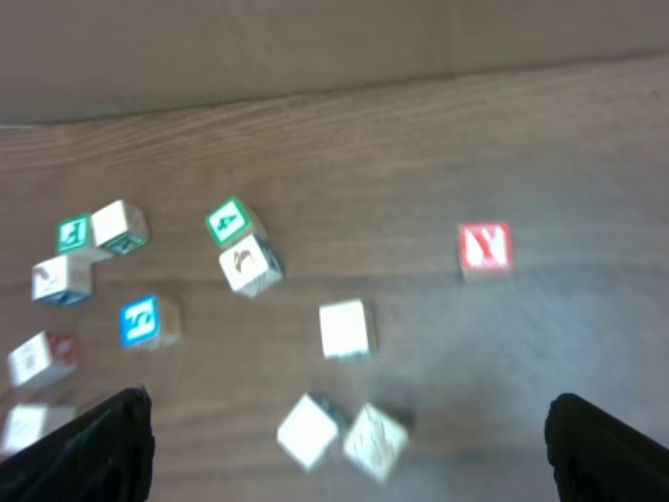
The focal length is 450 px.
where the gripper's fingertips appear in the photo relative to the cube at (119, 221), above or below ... Below
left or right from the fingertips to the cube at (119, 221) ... Left
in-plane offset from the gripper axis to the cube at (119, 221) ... Left by 19.8 cm / down by 6.0 cm
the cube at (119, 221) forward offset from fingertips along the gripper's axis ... 26.8 cm
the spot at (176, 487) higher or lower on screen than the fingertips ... Lower
